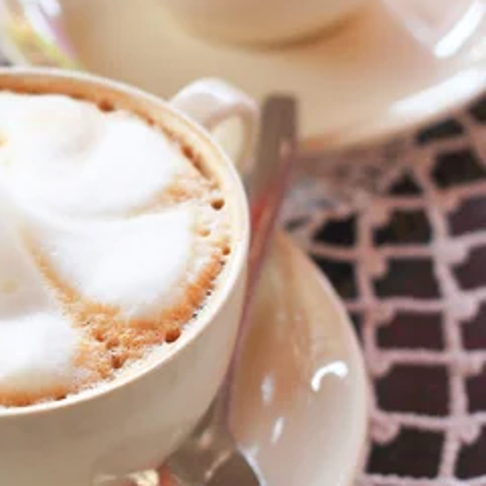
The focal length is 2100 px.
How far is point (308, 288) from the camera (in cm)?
46.0
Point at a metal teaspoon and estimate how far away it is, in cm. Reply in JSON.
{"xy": [211, 464], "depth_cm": 42.9}
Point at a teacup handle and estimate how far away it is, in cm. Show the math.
Location: (219, 112)
Opposite edges: (187, 86), (254, 138)
Apparent size = sqrt((254 - 187)^2 + (138 - 86)^2) = 85 px
Physical size ≈ 1.8 cm
Distance = focal length * physical size / apparent size = 2100 * 1.8 / 85 = 44.5 cm
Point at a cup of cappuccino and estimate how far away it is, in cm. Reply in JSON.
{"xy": [15, 284], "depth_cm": 40.6}
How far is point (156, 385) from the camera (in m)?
0.395
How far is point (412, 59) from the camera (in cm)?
52.9
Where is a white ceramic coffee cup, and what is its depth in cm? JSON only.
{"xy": [31, 434], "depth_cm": 38.9}
